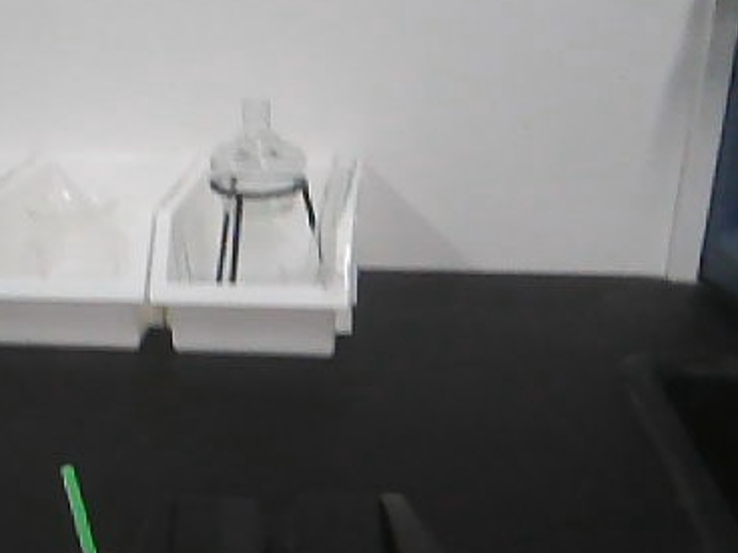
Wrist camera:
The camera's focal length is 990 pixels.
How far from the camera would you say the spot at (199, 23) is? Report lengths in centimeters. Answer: 88.6
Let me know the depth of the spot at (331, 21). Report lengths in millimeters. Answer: 883
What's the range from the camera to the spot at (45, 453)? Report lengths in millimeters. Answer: 626
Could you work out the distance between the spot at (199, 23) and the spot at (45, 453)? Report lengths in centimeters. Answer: 43.4
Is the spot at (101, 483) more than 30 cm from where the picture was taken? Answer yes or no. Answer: Yes.
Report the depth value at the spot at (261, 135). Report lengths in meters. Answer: 0.775
